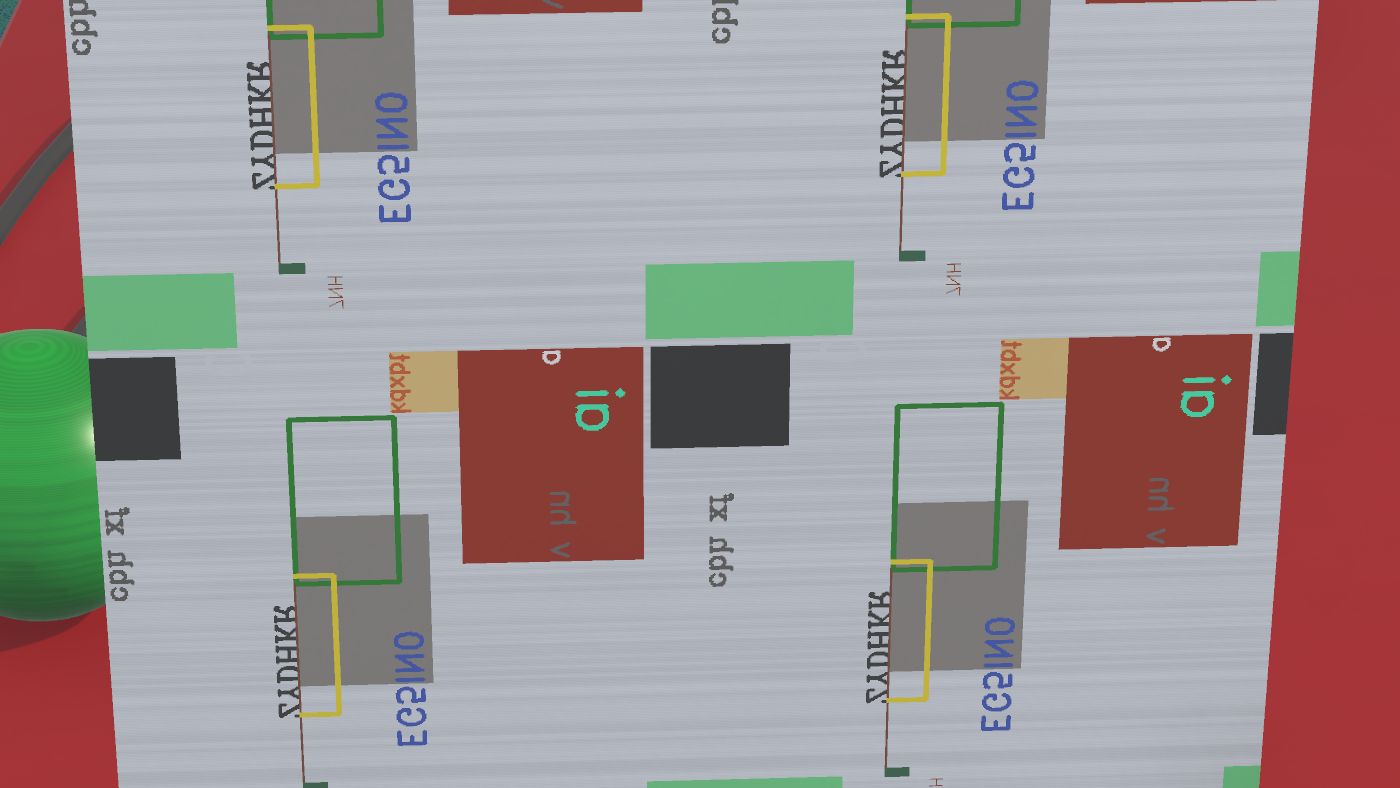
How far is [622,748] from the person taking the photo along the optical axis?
30.97 inches

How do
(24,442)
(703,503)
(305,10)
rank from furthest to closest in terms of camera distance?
1. (24,442)
2. (703,503)
3. (305,10)

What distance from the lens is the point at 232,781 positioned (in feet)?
2.578

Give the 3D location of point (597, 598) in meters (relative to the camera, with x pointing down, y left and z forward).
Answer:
(0.035, 0.018, 0.772)

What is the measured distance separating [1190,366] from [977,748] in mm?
83

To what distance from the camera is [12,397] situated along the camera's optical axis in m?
1.001

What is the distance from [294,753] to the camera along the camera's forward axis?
78.4 centimetres

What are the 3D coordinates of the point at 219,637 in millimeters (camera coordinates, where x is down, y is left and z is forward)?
(42, 82, 771)

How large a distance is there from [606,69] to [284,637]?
120mm

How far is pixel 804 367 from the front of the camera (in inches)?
29.60

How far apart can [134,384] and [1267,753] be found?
0.337 metres

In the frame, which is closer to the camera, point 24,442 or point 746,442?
point 746,442

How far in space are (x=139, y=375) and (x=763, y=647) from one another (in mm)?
118

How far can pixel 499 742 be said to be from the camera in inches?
30.90

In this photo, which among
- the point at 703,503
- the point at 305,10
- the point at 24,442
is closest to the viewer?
the point at 305,10

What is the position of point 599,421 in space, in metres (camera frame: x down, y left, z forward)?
(0.005, 0.017, 0.755)

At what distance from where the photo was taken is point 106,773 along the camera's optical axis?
98.2cm

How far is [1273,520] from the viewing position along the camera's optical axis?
77.1cm

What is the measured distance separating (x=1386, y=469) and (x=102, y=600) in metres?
0.315

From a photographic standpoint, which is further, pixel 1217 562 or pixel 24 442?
pixel 24 442

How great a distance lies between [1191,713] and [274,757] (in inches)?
6.32

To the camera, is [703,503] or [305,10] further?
[703,503]

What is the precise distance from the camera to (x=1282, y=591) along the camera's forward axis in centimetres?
105.1
